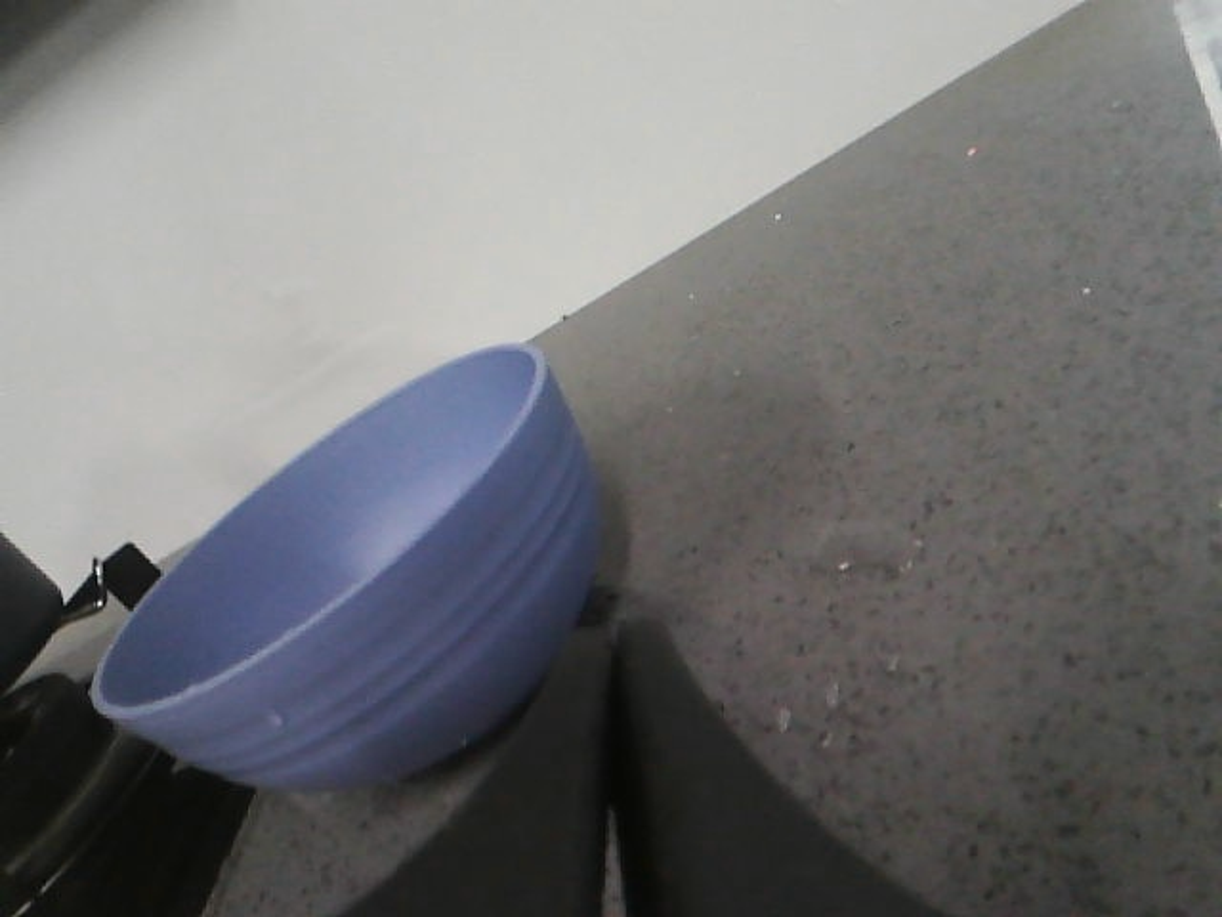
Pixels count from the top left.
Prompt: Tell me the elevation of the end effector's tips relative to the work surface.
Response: 7.5 centimeters.

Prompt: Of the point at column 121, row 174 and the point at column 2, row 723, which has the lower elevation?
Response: The point at column 2, row 723.

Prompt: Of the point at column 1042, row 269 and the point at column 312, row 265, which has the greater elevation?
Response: The point at column 312, row 265.

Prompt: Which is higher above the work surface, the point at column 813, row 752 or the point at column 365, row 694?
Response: The point at column 365, row 694.

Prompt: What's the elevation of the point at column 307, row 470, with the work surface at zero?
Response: 6.4 centimeters.

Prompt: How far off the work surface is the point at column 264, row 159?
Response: 16.6 centimeters.

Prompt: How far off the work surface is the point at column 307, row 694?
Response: 5.9 centimeters.

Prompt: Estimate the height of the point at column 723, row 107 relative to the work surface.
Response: 5.6 centimeters.

